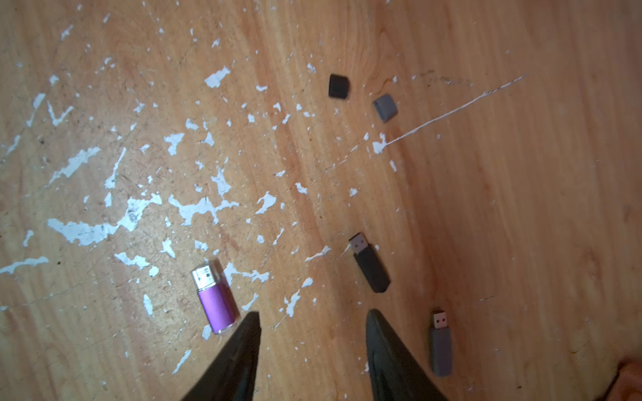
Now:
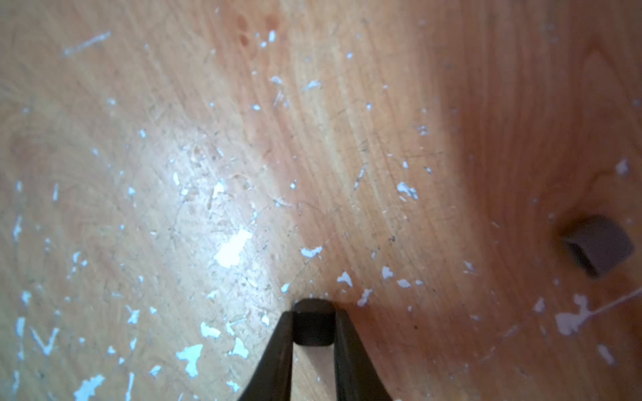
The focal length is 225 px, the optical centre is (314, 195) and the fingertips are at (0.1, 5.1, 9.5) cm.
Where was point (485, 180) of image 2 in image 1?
[345, 72]
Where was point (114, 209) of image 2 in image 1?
[145, 38]
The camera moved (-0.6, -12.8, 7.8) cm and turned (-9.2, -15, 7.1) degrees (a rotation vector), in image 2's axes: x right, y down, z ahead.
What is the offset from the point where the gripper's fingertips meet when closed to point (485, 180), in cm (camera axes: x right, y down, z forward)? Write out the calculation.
Same point in image 1: (345, 72)
Lens distortion: small, but non-square pixels can throw off triangulation
Depth ~ 8.6 cm
Right of the camera = (x - centre x) * depth / focal length = (485 - 314) * 8.6 / 225 = 6.5 cm
Down from the camera = (y - centre y) * depth / focal length = (180 - 195) * 8.6 / 225 = -0.6 cm
From the fingertips = (right, down, depth) - fingertips = (6.5, -0.6, 8.6) - (0.1, 5.1, 9.5) = (6.4, -5.7, -0.9) cm
Between the fingers? no
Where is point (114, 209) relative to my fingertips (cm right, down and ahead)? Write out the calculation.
Same point in image 1: (145, 38)
Lens distortion: small, but non-square pixels can throw off triangulation
Depth ~ 9.8 cm
Right of the camera = (x - centre x) * depth / focal length = (114 - 314) * 9.8 / 225 = -8.7 cm
Down from the camera = (y - centre y) * depth / focal length = (209 - 195) * 9.8 / 225 = 0.6 cm
From the fingertips = (right, down, depth) - fingertips = (-8.7, 0.6, 9.8) - (0.1, 5.1, 9.5) = (-8.8, -4.5, 0.3) cm
Between the fingers? no
